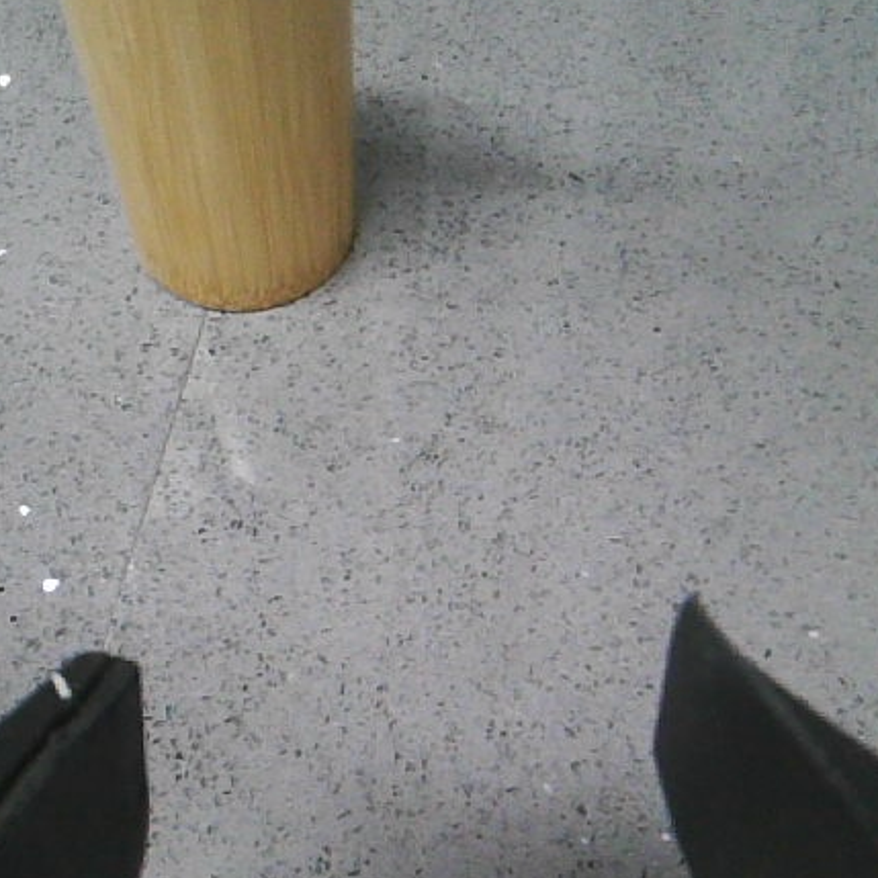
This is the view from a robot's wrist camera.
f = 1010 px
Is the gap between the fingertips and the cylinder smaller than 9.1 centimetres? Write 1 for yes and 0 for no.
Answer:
0
